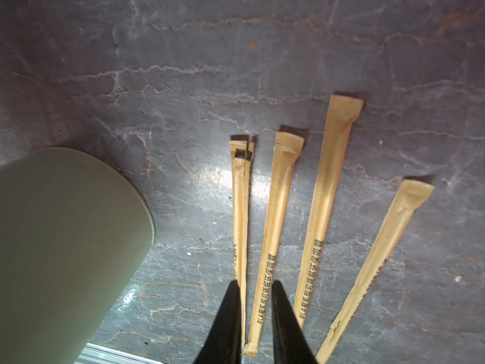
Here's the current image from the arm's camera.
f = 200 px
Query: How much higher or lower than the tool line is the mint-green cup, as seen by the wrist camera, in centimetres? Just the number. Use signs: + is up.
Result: 2.1
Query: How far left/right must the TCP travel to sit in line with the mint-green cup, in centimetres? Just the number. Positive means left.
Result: 10.1
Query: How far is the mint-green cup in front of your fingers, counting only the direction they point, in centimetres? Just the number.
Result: 2.0
